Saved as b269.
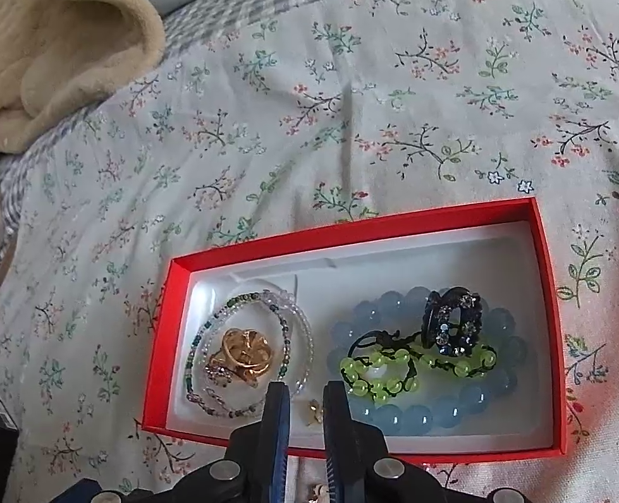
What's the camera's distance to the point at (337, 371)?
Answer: 15.3 cm.
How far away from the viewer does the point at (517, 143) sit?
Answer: 20.7 cm.
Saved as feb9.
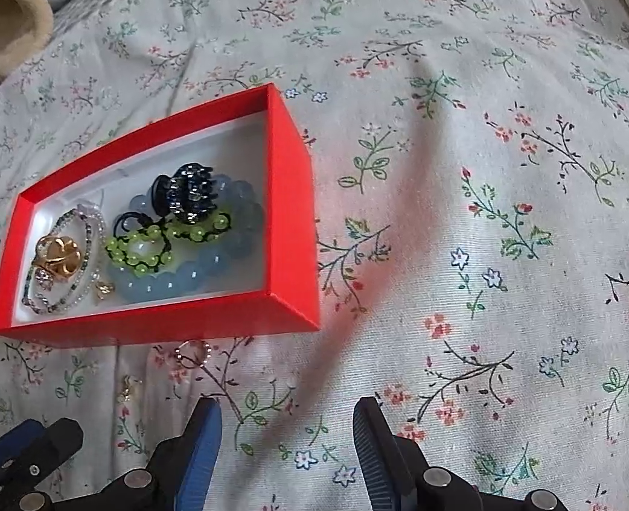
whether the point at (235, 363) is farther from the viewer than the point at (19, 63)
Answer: Nope.
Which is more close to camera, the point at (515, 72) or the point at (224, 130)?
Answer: The point at (224, 130).
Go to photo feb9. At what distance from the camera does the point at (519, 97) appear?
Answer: 18.1 cm.
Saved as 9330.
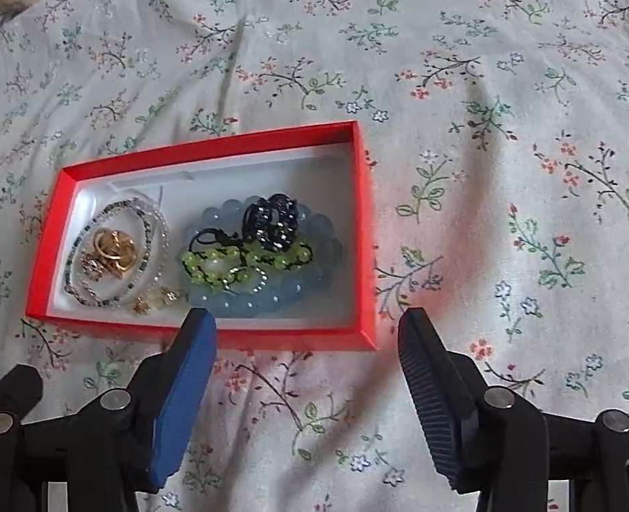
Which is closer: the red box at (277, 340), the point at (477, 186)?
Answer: The red box at (277, 340).
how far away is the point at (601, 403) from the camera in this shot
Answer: 16.1 cm.
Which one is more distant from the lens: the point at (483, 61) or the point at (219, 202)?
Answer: The point at (483, 61).
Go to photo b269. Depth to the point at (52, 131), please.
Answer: 54.8 cm.
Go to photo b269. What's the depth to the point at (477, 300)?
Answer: 12.3 cm.
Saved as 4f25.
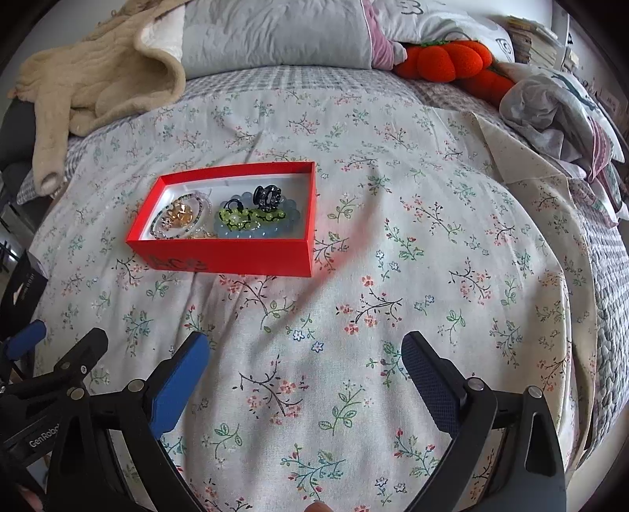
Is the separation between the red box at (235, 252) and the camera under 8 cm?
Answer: Nope.
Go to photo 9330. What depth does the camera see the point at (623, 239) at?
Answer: 18.5 cm.
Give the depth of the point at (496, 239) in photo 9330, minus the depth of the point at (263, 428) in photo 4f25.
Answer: 5.1 cm.
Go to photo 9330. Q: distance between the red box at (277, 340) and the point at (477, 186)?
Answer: 13.3 cm.
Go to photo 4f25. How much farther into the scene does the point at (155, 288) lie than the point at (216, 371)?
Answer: 4.9 cm.
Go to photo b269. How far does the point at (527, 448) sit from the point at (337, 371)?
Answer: 8.1 cm.
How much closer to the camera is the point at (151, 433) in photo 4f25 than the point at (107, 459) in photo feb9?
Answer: 11.7 cm.
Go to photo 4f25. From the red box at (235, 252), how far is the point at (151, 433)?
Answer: 15.8 cm.
